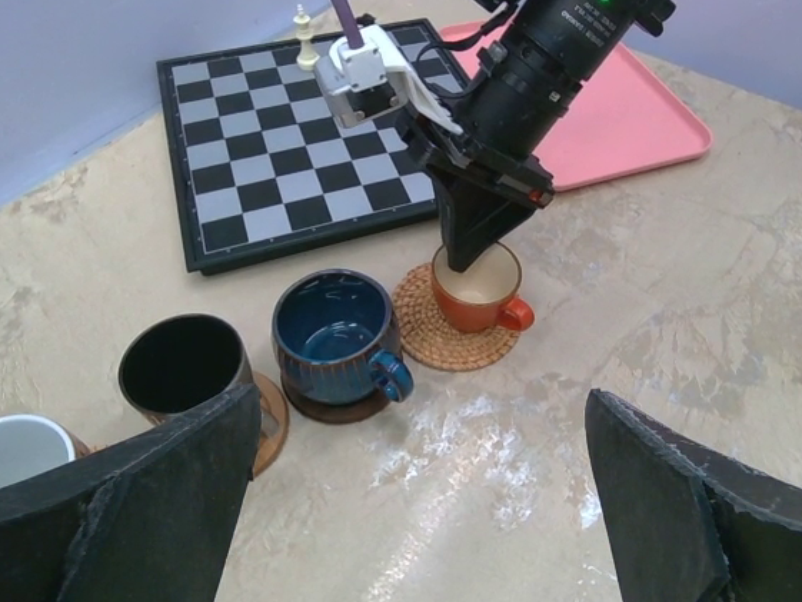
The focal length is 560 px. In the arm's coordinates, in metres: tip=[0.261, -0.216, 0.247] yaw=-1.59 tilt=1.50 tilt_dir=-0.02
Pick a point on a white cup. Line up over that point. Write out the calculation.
White cup: at (25, 443)
Spot straight below the gripper: (433, 588)
Error right in the image ≈ -0.216 m
Error up in the image ≈ 0.052 m
Image right, in the arm's axes = (cos(yaw), sin(yaw)) = (cos(-1.59), sin(-1.59)) = (-0.019, -1.000)
Image up, in the arm's axes = (-sin(yaw), cos(yaw)) = (1.000, -0.019)
Move = error right × image right + error up × image up = -0.216 × (-0.019, -1.000) + 0.052 × (1.000, -0.019) = (0.056, 0.215) m
New position = tip + move = (0.261, -0.216) + (0.056, 0.215) = (0.317, -0.001) m
Length of the move = √(0.056² + 0.215²) = 0.222 m
Lined up to begin with (within 0.02 m)? 0.222 ≥ 0.02, so no
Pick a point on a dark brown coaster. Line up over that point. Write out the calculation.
Dark brown coaster: at (323, 413)
Spot straight below the gripper: (433, 588)
Error right in the image ≈ -0.078 m
Error up in the image ≈ 0.110 m
Image right, in the arm's axes = (cos(yaw), sin(yaw)) = (cos(-1.59), sin(-1.59)) = (-0.019, -1.000)
Image up, in the arm's axes = (-sin(yaw), cos(yaw)) = (1.000, -0.019)
Move = error right × image right + error up × image up = -0.078 × (-0.019, -1.000) + 0.110 × (1.000, -0.019) = (0.111, 0.076) m
New position = tip + move = (0.261, -0.216) + (0.111, 0.076) = (0.372, -0.140) m
Length of the move = √(0.111² + 0.076²) = 0.135 m
Lined up to begin with (within 0.02 m)? 0.135 ≥ 0.02, so no
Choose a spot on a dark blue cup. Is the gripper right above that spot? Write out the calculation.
Dark blue cup: at (336, 339)
Spot straight below the gripper: (433, 588)
Error right in the image ≈ -0.075 m
Error up in the image ≈ 0.166 m
Image right, in the arm's axes = (cos(yaw), sin(yaw)) = (cos(-1.59), sin(-1.59)) = (-0.019, -1.000)
Image up, in the arm's axes = (-sin(yaw), cos(yaw)) = (1.000, -0.019)
Move = error right × image right + error up × image up = -0.075 × (-0.019, -1.000) + 0.166 × (1.000, -0.019) = (0.167, 0.072) m
New position = tip + move = (0.261, -0.216) + (0.167, 0.072) = (0.428, -0.144) m
Length of the move = √(0.167² + 0.072²) = 0.182 m
Lined up (within 0.02 m)? 0.182 ≥ 0.02, so no
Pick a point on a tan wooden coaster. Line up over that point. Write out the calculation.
Tan wooden coaster: at (432, 342)
Spot straight below the gripper: (433, 588)
Error right in the image ≈ -0.004 m
Error up in the image ≈ 0.171 m
Image right, in the arm's axes = (cos(yaw), sin(yaw)) = (cos(-1.59), sin(-1.59)) = (-0.019, -1.000)
Image up, in the arm's axes = (-sin(yaw), cos(yaw)) = (1.000, -0.019)
Move = error right × image right + error up × image up = -0.004 × (-0.019, -1.000) + 0.171 × (1.000, -0.019) = (0.171, 0.001) m
New position = tip + move = (0.261, -0.216) + (0.171, 0.001) = (0.432, -0.215) m
Length of the move = √(0.171² + 0.001²) = 0.171 m
Lined up to begin with (within 0.02 m)? 0.171 ≥ 0.02, so no
